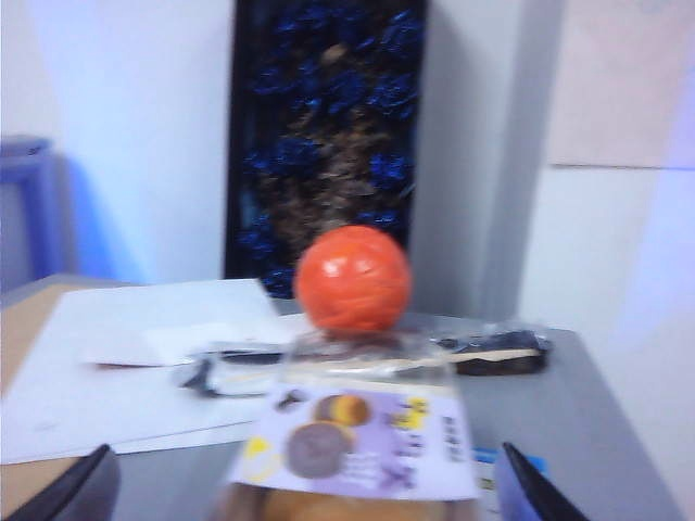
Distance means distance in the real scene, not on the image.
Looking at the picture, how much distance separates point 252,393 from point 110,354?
0.318 ft

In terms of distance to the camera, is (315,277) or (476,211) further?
(476,211)

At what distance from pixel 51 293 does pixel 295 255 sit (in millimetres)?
249

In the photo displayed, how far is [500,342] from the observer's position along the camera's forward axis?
0.321 meters

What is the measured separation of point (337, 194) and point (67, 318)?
0.314 metres

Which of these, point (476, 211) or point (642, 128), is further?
point (476, 211)

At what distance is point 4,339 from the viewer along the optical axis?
30.9 centimetres

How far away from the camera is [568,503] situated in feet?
0.267

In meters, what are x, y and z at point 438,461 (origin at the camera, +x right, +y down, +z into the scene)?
(0.022, 0.053, 0.129)

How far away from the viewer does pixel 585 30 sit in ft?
1.421

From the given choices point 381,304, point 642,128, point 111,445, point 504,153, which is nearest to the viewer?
point 111,445

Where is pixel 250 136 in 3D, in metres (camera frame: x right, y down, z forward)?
(-0.119, -0.141, 0.570)

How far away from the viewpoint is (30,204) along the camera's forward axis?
649 millimetres

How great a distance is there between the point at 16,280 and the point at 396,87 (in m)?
0.540

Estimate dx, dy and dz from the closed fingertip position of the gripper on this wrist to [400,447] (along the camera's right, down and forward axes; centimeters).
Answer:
(2.1, 1.4, 3.7)

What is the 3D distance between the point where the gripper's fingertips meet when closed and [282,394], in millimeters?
60

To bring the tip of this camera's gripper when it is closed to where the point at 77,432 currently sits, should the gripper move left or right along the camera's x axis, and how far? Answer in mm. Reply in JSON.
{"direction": "left", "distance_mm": 116}

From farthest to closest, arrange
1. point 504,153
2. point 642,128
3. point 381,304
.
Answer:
point 504,153 > point 642,128 > point 381,304

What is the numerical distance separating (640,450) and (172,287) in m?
0.344

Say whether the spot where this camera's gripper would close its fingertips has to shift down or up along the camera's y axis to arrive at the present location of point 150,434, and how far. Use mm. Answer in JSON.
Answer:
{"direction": "down", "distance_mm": 43}

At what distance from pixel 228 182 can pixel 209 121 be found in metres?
0.162

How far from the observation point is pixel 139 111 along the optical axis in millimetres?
682

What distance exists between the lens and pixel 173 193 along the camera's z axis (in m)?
0.710

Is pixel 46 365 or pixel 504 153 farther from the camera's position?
pixel 504 153

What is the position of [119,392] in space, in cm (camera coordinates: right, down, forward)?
(-12.1, 6.9, 25.7)

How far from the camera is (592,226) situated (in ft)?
1.578

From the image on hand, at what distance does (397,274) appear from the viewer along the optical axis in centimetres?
31.4
